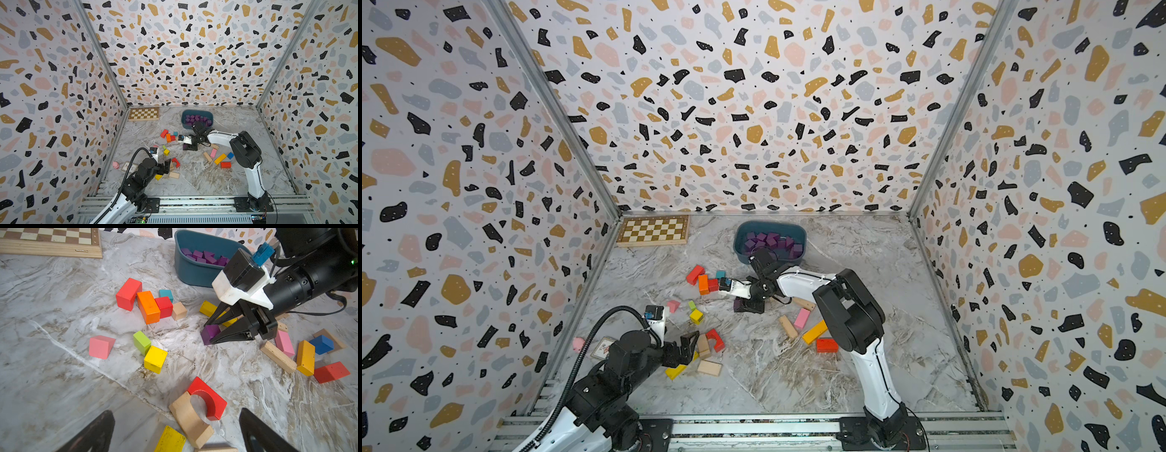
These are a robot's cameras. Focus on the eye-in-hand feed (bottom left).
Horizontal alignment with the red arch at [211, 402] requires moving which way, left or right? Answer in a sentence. To center on the red arch at [211, 402], the arm must translate right.
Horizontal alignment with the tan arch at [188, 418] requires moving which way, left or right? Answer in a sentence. To center on the tan arch at [188, 418], the arm must translate right.
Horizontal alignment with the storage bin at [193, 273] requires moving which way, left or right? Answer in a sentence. To center on the storage bin at [193, 273], the arm must translate right.
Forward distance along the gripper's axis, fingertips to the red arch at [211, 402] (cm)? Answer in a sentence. In the pointing direction, the distance still to close between the jaws and the red arch at [211, 402] is 7.0 centimeters.
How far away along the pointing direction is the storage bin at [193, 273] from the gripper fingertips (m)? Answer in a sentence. Counting only the direction the gripper points, the storage bin at [193, 273] is ahead of the jaw tips by 0.300 meters.
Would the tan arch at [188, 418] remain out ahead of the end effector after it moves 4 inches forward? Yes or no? no
